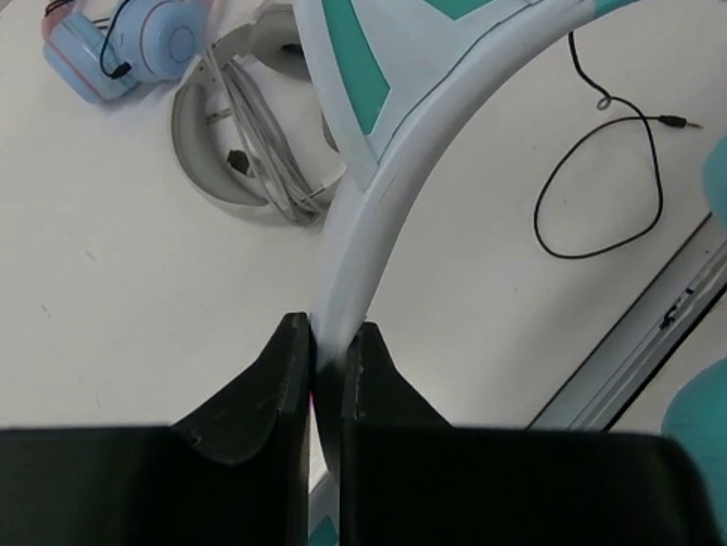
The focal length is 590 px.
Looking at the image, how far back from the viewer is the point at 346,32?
10.7 centimetres

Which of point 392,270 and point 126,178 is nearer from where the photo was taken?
point 392,270

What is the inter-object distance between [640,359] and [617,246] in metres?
0.09

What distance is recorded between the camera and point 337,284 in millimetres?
122

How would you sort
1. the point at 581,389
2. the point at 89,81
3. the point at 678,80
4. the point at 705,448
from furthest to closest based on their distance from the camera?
1. the point at 89,81
2. the point at 678,80
3. the point at 581,389
4. the point at 705,448

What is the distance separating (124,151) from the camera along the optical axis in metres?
0.56

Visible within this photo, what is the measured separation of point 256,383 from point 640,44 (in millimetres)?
516

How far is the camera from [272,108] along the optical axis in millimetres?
543

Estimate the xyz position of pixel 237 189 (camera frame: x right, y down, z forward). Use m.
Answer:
(-0.107, -0.071, 0.494)

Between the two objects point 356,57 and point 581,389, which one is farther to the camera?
point 581,389

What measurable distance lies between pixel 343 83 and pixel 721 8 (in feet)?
1.71

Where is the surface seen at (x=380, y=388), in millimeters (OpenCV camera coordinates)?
(3, 18, 94)

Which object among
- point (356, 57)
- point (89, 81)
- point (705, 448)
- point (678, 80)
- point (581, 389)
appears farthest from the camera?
point (89, 81)

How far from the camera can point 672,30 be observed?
1.610ft

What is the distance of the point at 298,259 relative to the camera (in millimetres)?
499

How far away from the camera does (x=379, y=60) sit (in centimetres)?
10.9

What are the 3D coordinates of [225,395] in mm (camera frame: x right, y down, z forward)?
(-21, 19, 91)

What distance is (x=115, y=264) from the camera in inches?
20.90

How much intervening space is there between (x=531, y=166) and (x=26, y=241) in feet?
1.54

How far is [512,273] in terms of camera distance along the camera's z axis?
18.26 inches

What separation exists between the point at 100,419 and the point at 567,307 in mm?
393

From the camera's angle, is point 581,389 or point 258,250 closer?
point 581,389

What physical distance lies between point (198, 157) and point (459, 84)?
433 mm
